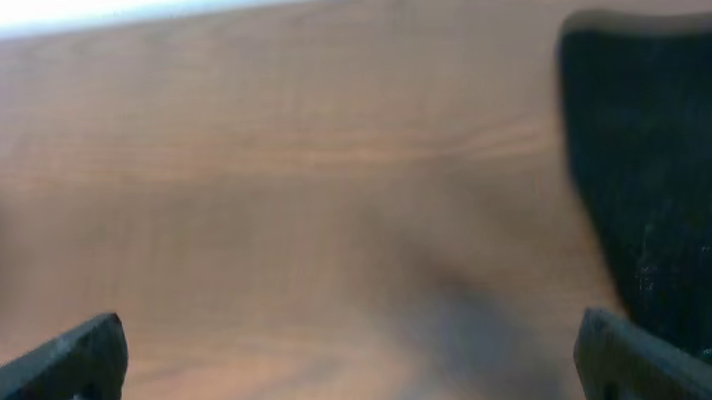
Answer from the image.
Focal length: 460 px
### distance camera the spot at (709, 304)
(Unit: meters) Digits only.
0.316

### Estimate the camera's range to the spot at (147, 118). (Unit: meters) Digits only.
0.526

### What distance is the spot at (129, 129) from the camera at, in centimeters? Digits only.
51.9

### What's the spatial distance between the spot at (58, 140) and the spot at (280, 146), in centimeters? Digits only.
27.5

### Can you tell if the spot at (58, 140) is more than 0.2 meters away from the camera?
Yep

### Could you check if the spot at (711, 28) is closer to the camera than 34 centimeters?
Nope

